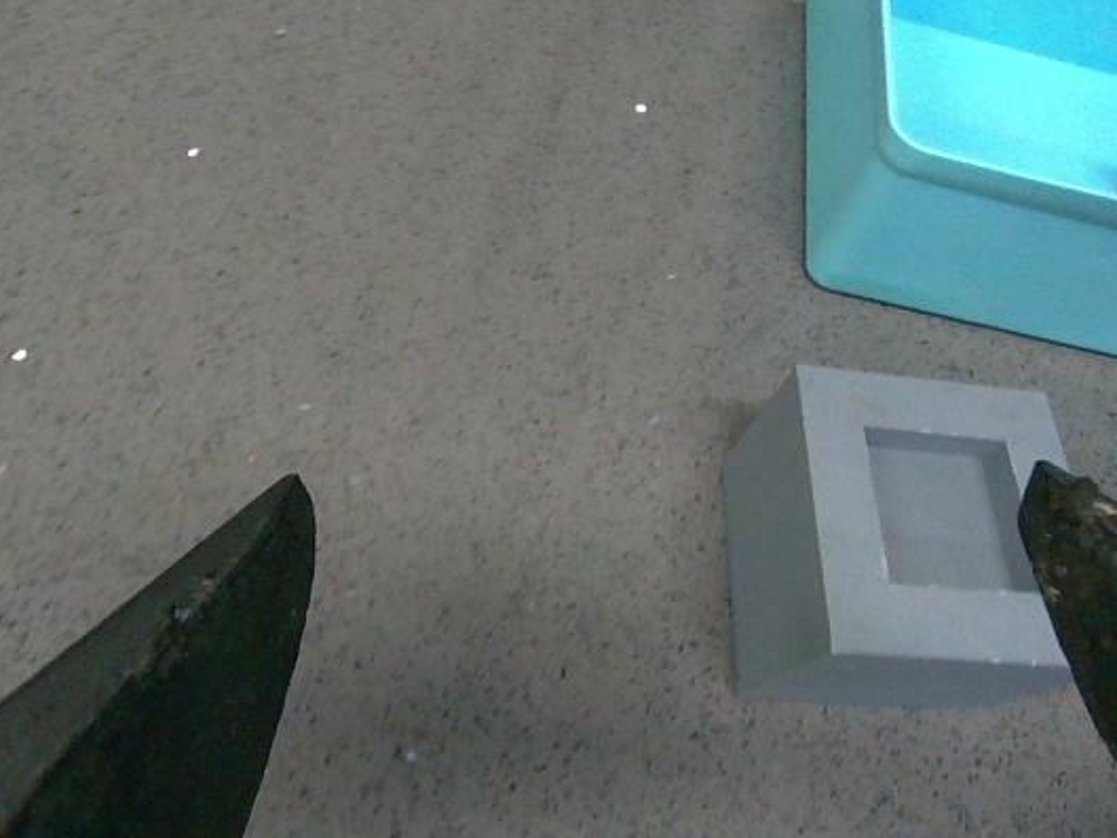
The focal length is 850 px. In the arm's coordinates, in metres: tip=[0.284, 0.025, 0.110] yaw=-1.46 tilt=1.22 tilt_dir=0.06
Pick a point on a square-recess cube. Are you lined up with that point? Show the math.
Square-recess cube: pixel (883, 585)
Where the gripper would land if lowered straight down: (504, 821)
Offset right in the picture ≈ 0.097 m
Offset up in the picture ≈ 0.049 m
Picture right, in the arm's axes = (cos(yaw), sin(yaw)) = (cos(-1.46), sin(-1.46)) = (0.111, -0.994)
Picture up, in the arm's axes = (-sin(yaw), cos(yaw)) = (0.994, 0.111)
Move = offset right * picture right + offset up * picture up = 0.097 * (0.111, -0.994) + 0.049 * (0.994, 0.111) = (0.059, -0.091) m
Target = tip + move = (0.284, 0.025) + (0.059, -0.091) = (0.343, -0.066) m
Distance to move = sqrt(0.059^2 + (-0.091)^2) = 0.108 m
Lined up (within 0.02 m)? 0.108 >= 0.02, so no
